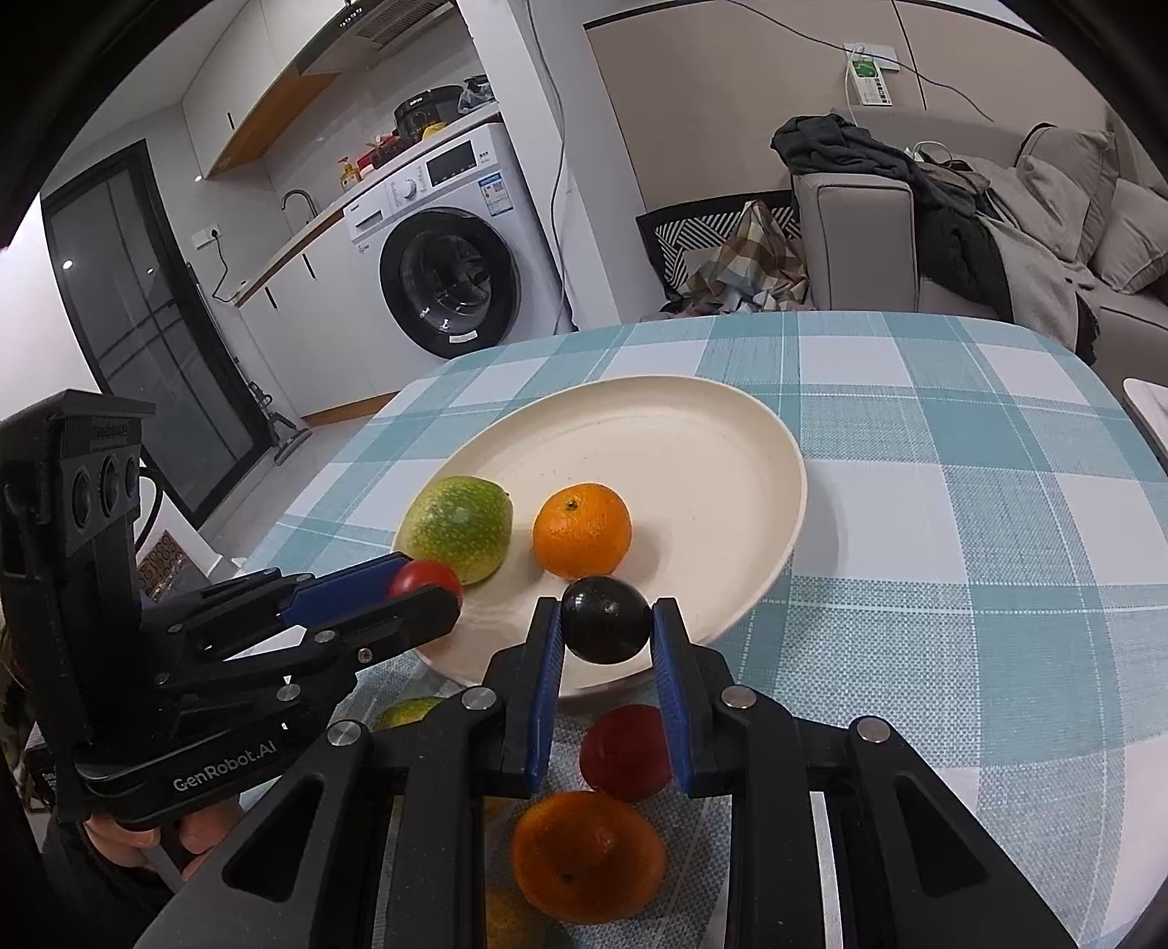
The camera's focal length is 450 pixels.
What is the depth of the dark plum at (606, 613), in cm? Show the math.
Actual size ≈ 2.4 cm
Endpoints: (606, 576), (606, 664)
Size in the image = 664 − 576 = 88 px
Depth = focal length × actual size / size in the image = 450 × 2.4 / 88 = 12.3 cm
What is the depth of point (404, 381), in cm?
155.6
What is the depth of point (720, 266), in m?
1.220
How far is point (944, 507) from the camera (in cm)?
16.0
